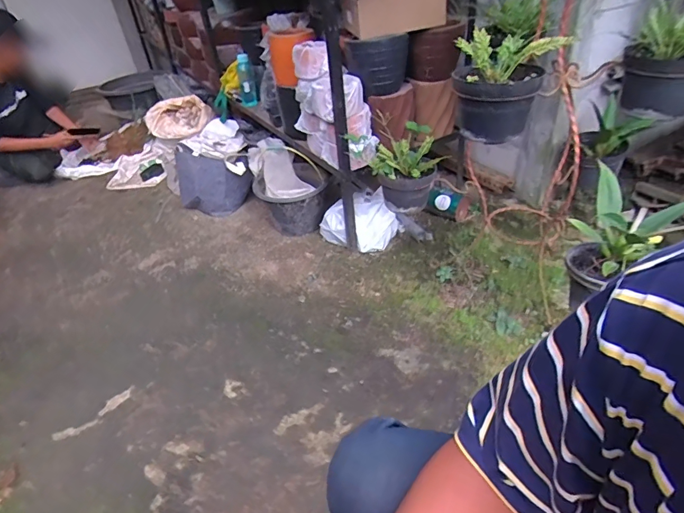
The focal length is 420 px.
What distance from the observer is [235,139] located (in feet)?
6.904

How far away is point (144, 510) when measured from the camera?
88.0cm

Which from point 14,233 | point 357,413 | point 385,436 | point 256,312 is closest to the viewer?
point 385,436

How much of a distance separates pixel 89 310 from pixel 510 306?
53.93 inches

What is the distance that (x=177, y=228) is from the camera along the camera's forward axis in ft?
5.870

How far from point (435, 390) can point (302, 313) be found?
1.523 ft

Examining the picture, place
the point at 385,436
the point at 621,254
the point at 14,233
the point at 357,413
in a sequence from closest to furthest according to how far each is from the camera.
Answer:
the point at 385,436
the point at 621,254
the point at 357,413
the point at 14,233

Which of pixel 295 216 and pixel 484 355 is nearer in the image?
pixel 484 355

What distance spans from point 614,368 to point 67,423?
1.236 m

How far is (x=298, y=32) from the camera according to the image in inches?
58.42

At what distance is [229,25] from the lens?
1.955m

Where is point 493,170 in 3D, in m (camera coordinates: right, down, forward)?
(0.559, -0.317, 1.555)

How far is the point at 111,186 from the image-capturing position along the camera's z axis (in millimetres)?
2184

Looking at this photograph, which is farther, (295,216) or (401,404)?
(295,216)

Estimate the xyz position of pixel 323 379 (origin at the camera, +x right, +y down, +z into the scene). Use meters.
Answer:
(-0.048, 0.322, 1.103)

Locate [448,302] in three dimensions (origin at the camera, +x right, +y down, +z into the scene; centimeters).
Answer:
(33.0, 14.1, 130.1)

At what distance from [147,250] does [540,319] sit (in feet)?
4.666

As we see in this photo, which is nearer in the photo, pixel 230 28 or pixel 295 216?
pixel 295 216

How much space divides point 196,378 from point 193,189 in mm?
859

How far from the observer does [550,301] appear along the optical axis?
4.169ft

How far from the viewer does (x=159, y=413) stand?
1.062 meters

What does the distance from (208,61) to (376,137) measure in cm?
136.9

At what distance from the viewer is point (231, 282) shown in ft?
4.797
